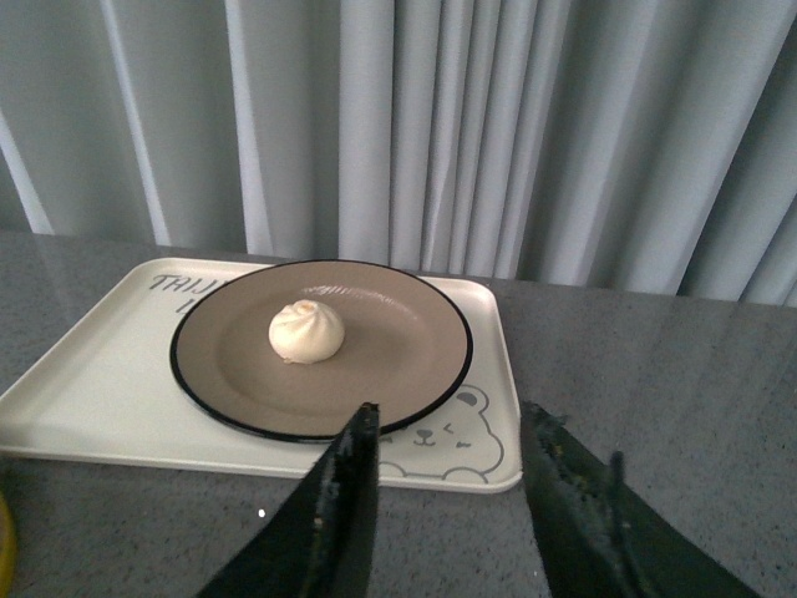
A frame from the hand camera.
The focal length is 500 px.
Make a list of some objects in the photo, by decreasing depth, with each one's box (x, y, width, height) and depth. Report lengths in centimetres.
1. gray curtain: [0, 0, 797, 305]; 51.6 cm
2. brown plate: [171, 260, 301, 181]; 41.3 cm
3. cream tray: [0, 258, 521, 235]; 39.3 cm

